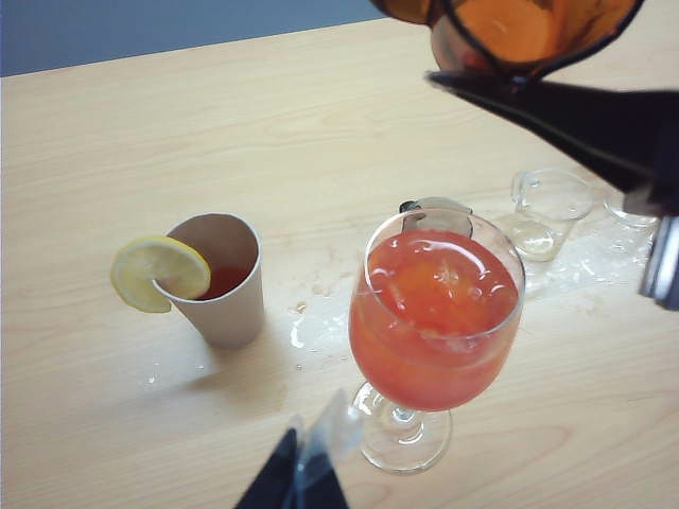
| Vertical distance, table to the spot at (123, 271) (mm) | 100 |
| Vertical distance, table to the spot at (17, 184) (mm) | 0 |
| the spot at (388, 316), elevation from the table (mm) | 189 |
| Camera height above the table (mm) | 361 |
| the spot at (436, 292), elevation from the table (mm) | 181 |
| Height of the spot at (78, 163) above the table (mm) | 0 |
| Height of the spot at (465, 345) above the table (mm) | 187 |
